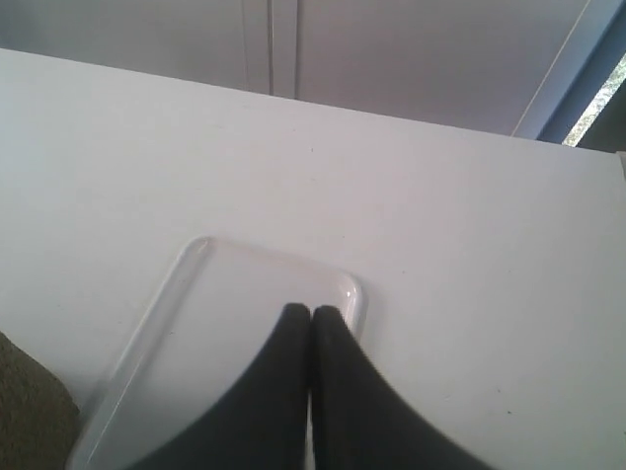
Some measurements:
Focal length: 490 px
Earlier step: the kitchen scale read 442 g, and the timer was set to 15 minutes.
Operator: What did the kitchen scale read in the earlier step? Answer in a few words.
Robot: 442 g
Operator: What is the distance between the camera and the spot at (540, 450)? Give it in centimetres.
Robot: 42.5 cm
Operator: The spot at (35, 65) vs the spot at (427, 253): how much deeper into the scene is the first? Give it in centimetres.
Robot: 16.1 cm
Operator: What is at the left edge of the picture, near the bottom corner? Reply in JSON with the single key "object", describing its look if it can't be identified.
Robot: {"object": "a dark brown object with a rounded edge, only partly in view"}
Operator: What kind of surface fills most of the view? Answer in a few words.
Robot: A plain white tabletop
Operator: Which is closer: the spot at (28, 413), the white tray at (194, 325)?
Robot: the spot at (28, 413)
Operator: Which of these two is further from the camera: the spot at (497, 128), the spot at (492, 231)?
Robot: the spot at (497, 128)
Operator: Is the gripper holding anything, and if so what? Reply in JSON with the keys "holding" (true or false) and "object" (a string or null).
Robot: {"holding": false, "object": null}
